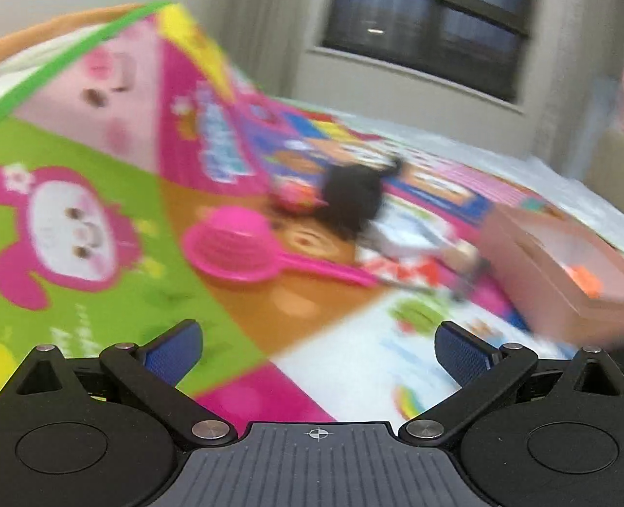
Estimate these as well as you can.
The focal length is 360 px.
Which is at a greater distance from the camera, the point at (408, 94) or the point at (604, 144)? point at (408, 94)
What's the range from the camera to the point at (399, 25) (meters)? 1.9
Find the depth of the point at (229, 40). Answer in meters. 1.8
